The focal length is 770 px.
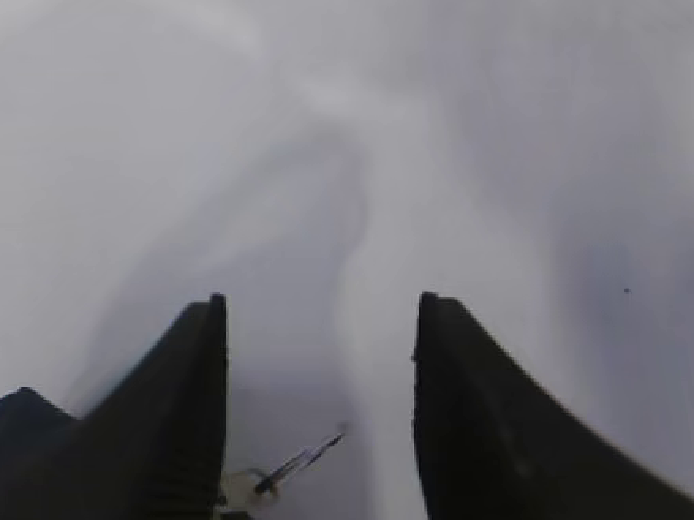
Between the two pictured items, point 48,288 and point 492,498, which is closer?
point 492,498

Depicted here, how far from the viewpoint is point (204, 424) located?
0.10 metres

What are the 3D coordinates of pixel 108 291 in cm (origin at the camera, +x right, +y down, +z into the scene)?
(-8.3, 1.1, 27.1)

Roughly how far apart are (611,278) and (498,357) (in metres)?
0.15

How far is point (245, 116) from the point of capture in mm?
272

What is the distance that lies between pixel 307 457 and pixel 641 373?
4.10 inches

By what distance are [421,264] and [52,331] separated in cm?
13.1

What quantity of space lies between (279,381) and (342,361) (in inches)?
0.87

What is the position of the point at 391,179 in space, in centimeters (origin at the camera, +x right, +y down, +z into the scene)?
(1.5, -2.7, 25.8)

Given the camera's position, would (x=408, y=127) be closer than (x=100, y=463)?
No

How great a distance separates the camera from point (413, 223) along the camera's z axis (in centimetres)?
25.5

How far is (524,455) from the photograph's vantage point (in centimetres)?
8.0

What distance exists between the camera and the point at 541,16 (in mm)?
256

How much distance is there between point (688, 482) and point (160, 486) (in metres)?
0.19

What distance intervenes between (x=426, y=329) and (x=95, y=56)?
0.22 meters

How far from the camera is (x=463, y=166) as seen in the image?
254 millimetres

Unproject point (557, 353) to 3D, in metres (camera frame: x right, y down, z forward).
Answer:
(0.063, 0.028, 0.241)

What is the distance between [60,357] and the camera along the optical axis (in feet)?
0.89

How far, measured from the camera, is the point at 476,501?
0.09m

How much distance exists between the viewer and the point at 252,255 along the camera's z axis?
10.38 inches
